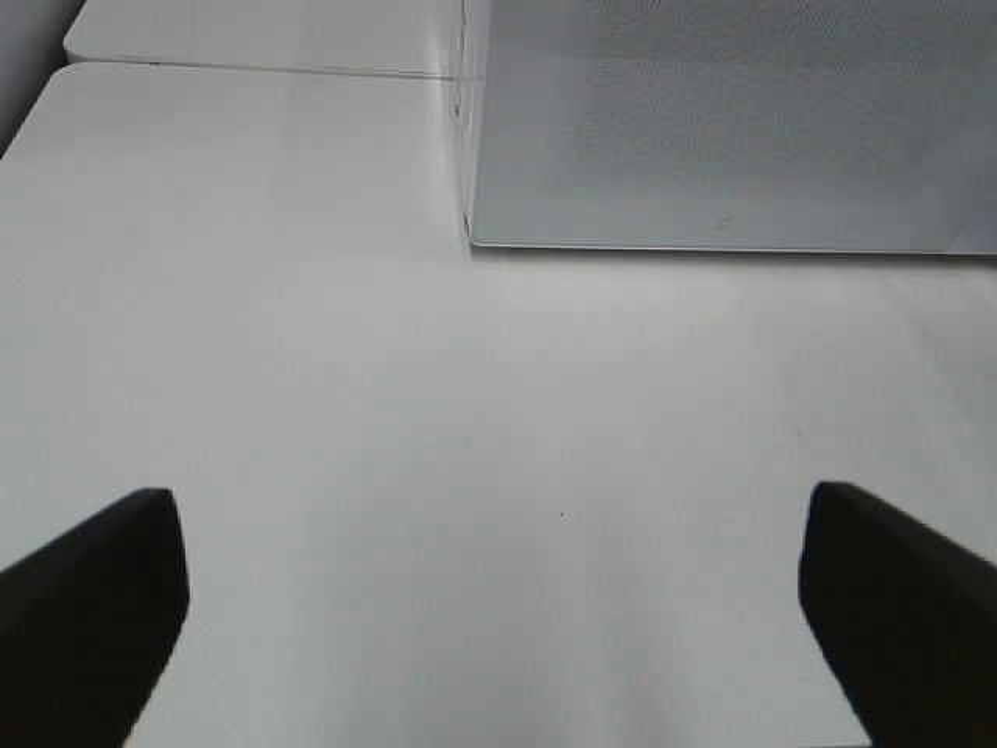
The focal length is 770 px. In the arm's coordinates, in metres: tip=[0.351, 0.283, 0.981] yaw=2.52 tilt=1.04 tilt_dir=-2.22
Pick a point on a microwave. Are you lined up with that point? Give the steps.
Microwave: at (734, 125)
Going straight down, the gripper lands: below the picture
Error right in the picture ≈ 0.158 m
Error up in the picture ≈ 0.347 m
Picture right, in the arm's axes = (cos(yaw), sin(yaw)) = (cos(2.52), sin(2.52)) = (-0.813, 0.582)
Picture up, in the arm's axes = (-sin(yaw), cos(yaw)) = (-0.582, -0.813)
Move = error right × picture right + error up × picture up = 0.158 × (-0.813, 0.582) + 0.347 × (-0.582, -0.813) = (-0.330, -0.190) m
Goal = tip + move = (0.351, 0.283) + (-0.330, -0.190) = (0.021, 0.093) m
Distance to move = √((-0.330)² + (-0.190)²) = 0.381 m
Lined up (within 0.02 m)? 0.381 ≥ 0.02, so no
